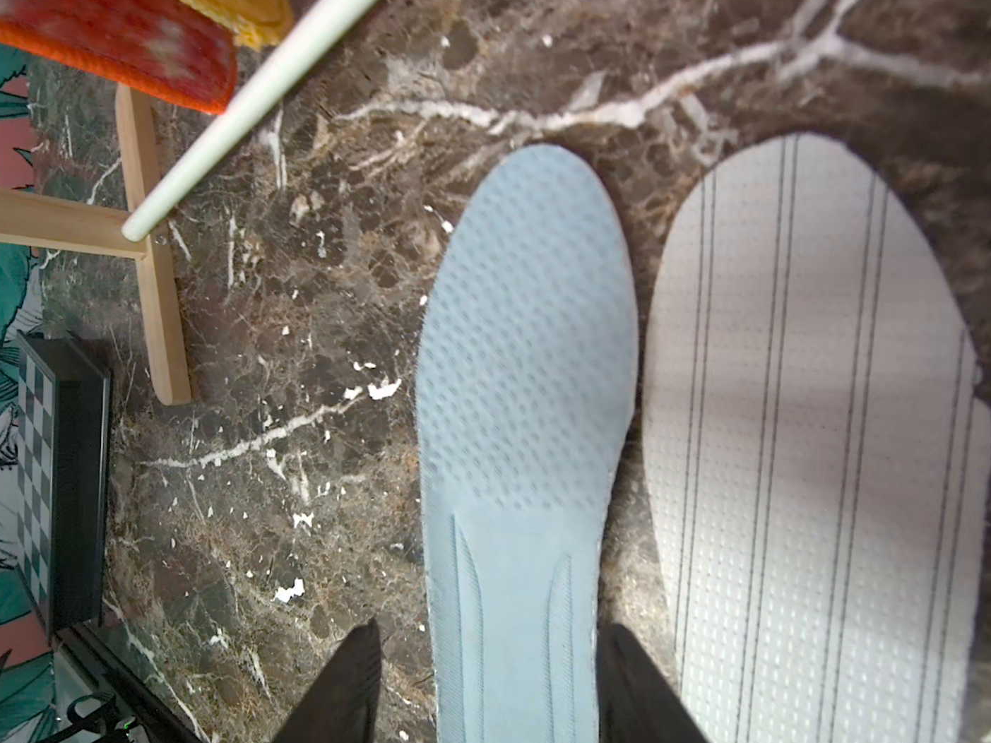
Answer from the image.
The sideways direction that takes the gripper toward the white bar is left.
The white bar is placed, relative to the grey-blue insole, to the left in this shot.
The answer for where the grey-blue insole is vertically in the image relative to the white bar is down.
